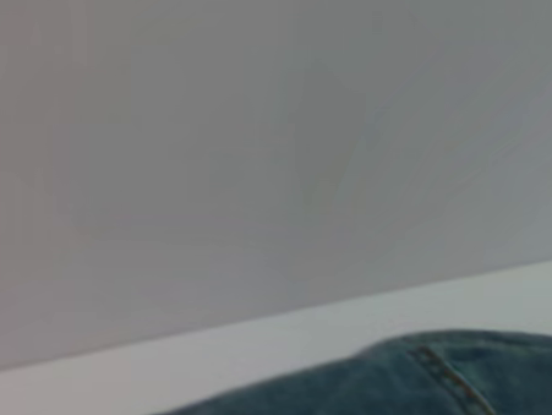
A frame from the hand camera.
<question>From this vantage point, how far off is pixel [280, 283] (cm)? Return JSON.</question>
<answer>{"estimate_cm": 43.6}</answer>
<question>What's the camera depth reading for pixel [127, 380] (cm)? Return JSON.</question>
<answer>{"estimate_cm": 36.0}</answer>
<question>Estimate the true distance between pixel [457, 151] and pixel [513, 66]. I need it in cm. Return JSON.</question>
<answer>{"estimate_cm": 6.1}</answer>
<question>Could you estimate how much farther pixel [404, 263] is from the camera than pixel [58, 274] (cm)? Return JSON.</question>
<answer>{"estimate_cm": 10.3}</answer>
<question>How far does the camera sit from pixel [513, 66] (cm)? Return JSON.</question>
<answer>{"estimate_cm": 45.2}</answer>
